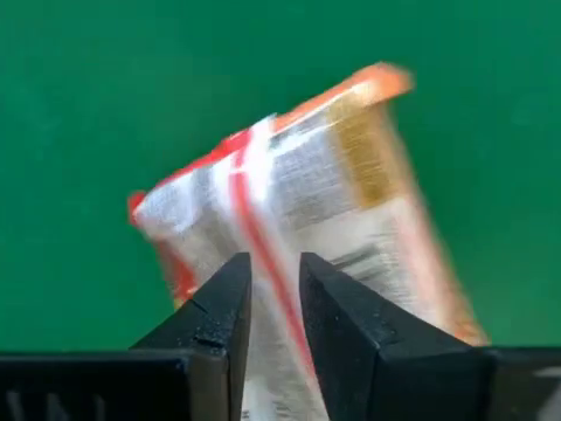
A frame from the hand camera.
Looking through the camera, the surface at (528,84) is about 0.14 metres away.
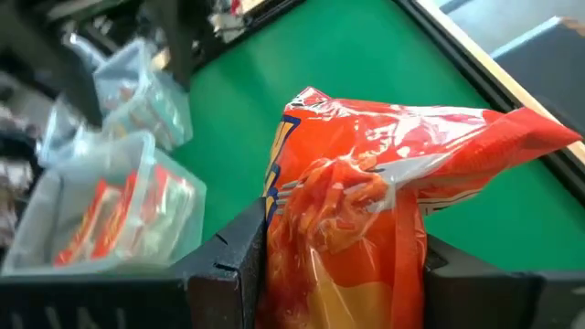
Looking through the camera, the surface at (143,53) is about 0.54 metres away.
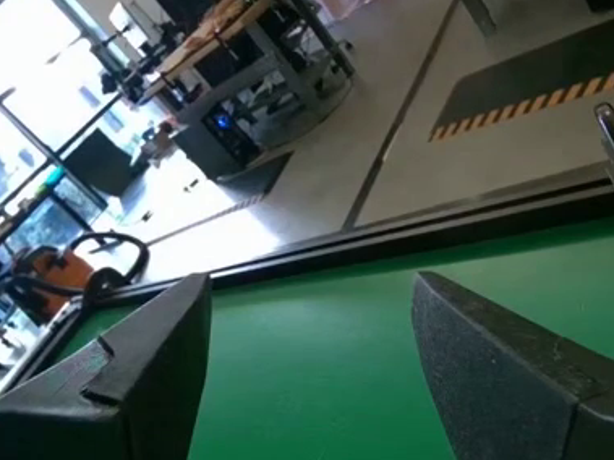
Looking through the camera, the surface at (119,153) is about 3.87 metres away.
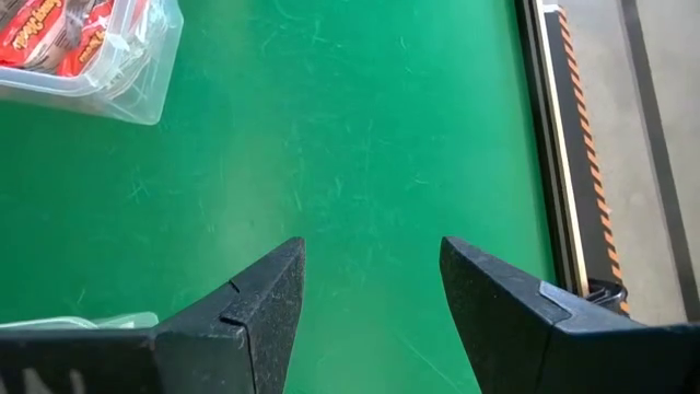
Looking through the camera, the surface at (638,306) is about 1.33 metres away.
